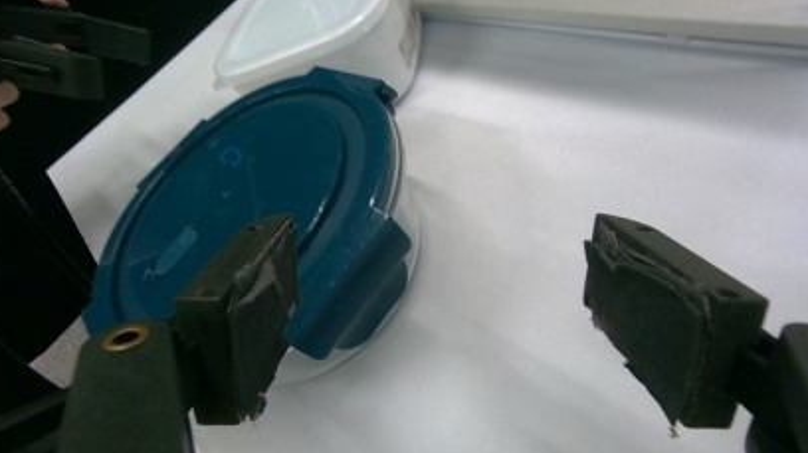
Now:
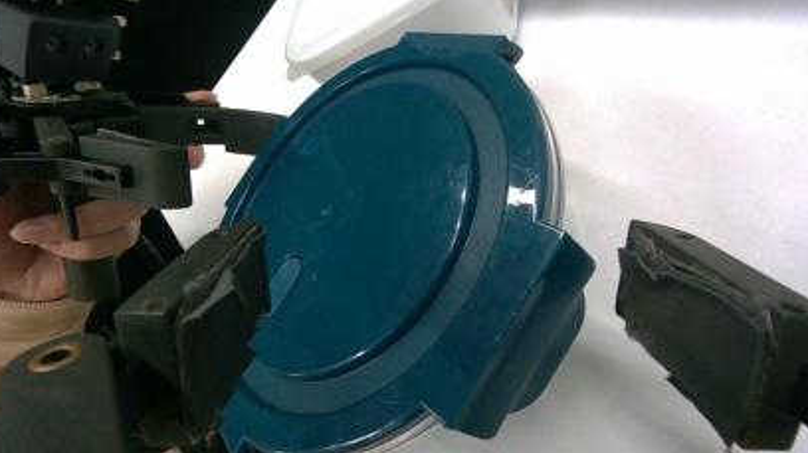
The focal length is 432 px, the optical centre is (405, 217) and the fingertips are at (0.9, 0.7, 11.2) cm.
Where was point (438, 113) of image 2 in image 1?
[325, 131]
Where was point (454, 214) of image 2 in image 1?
[320, 202]
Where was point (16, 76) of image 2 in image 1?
out of view
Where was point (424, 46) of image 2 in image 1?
[325, 78]
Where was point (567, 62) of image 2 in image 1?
[444, 111]
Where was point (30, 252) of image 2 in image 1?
out of view
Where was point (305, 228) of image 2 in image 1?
[206, 205]
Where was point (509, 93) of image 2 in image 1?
[376, 123]
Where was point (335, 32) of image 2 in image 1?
[260, 56]
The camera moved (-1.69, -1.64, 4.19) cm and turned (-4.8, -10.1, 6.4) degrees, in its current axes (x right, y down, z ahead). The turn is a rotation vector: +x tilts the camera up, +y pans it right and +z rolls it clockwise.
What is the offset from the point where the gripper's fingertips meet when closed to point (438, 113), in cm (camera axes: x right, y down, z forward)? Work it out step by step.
In image 1: (325, 131)
Lens distortion: small
Corrected for the turn = (325, 131) rotated by (4.8, 10.1, -6.4) degrees = (390, 100)
Shift in x = 390 − 438 = -48 px
Pixels from centre = 390 − 405 = -15 px
Depth = (focal length × move right − pixels from centre × move ahead) / shift = (432 × (-1.69) − (-15) × 4.19) / (-48) = (-730.08 − (-62.85)) / (-48) = -667.23 / (-48) = 13.9 cm
Right of the camera = (x − centre x) × depth / focal length = (438 − 405) × 13.9 / 432 = 1.1 cm
Down from the camera = (y − centre y) × depth / focal length = (113 − 217) × 13.9 / 432 = -3.3 cm
Offset = (right, down, depth) − fingertips = (1.1, -3.3, 13.9) − (0.9, 0.7, 11.2) = (0.2, -4.0, 2.7) cm
Between the fingers? no
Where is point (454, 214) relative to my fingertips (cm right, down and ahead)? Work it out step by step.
In image 1: (320, 202)
Lens distortion: small
Corrected for the turn = (320, 202) rotated by (4.8, 10.1, -6.4) degrees = (394, 171)
Shift in x = 394 − 454 = -60 px
Pixels from centre = 394 − 405 = -11 px
Depth = (focal length × move right − pixels from centre × move ahead) / shift = (432 × (-1.69) − (-11) × 4.19) / (-60) = (-730.08 − (-46.09)) / (-60) = -683.99 / (-60) = 11.4 cm
Right of the camera = (x − centre x) × depth / focal length = (454 − 405) × 11.4 / 432 = 1.3 cm
Down from the camera = (y − centre y) × depth / focal length = (214 − 217) × 11.4 / 432 = -0.1 cm
Offset = (right, down, depth) − fingertips = (1.3, -0.1, 11.4) − (0.9, 0.7, 11.2) = (0.4, -0.8, 0.2) cm
Between the fingers? yes
